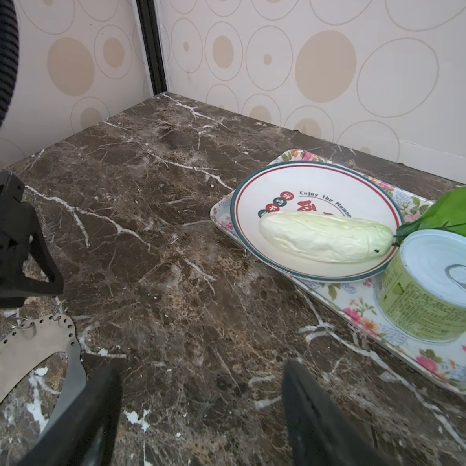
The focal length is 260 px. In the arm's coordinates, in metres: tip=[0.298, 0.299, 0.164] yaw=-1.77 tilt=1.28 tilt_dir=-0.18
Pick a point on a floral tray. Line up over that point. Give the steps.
Floral tray: at (456, 363)
Going straight down, the gripper lands at: (214, 455)
Offset right in the image ≈ 0.211 m
Offset up in the image ≈ 0.052 m
Image right, in the arm's axes = (cos(yaw), sin(yaw)) = (cos(-1.77), sin(-1.77)) = (-0.198, -0.980)
Image up, in the arm's axes = (-sin(yaw), cos(yaw)) = (0.980, -0.198)
Move = offset right × image right + offset up × image up = 0.211 × (-0.198, -0.980) + 0.052 × (0.980, -0.198) = (0.009, -0.217) m
New position = tip + move = (0.298, 0.299) + (0.009, -0.217) = (0.307, 0.082) m
Distance to move = √(0.009² + (-0.217)²) = 0.217 m
Lined up already (within 0.02 m)? 0.217 ≥ 0.02, so no
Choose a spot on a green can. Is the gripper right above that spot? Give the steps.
Green can: at (443, 283)
Going straight down, the gripper lands at: (214, 455)
Offset right in the image ≈ 0.189 m
Offset up in the image ≈ 0.087 m
Image right, in the arm's axes = (cos(yaw), sin(yaw)) = (cos(-1.77), sin(-1.77)) = (-0.198, -0.980)
Image up, in the arm's axes = (-sin(yaw), cos(yaw)) = (0.980, -0.198)
Move = offset right × image right + offset up × image up = 0.189 × (-0.198, -0.980) + 0.087 × (0.980, -0.198) = (0.048, -0.202) m
New position = tip + move = (0.298, 0.299) + (0.048, -0.202) = (0.346, 0.097) m
Distance to move = √(0.048² + (-0.202)²) = 0.208 m
Lined up (within 0.02 m)? 0.208 ≥ 0.02, so no
